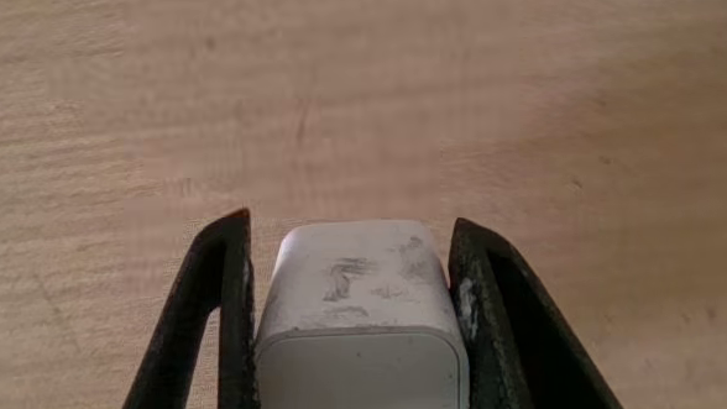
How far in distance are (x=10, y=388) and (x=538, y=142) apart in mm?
140

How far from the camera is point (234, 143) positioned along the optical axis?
0.620 feet

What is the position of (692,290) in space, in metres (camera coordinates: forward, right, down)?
(0.205, 0.080, 0.022)

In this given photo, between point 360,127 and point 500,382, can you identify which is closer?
point 500,382

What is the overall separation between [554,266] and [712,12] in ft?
0.229

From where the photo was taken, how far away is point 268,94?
0.622ft

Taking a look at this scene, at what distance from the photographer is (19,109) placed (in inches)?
7.15

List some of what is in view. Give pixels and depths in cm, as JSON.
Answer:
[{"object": "small scuffed white adapter", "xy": [360, 379], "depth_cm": 11.0}]

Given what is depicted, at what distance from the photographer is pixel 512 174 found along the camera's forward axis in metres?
0.198

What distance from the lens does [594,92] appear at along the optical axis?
20.0cm

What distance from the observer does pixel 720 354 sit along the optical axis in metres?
0.207

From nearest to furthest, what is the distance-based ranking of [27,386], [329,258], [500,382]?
[500,382]
[329,258]
[27,386]

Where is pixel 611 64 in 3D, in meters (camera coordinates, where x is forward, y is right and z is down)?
(0.200, 0.057, -0.032)

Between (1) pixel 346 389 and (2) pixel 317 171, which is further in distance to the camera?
(2) pixel 317 171

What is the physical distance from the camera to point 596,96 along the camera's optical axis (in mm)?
200

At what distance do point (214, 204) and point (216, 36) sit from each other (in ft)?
0.127

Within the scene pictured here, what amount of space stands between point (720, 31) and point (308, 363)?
145mm

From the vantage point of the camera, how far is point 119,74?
0.605 ft
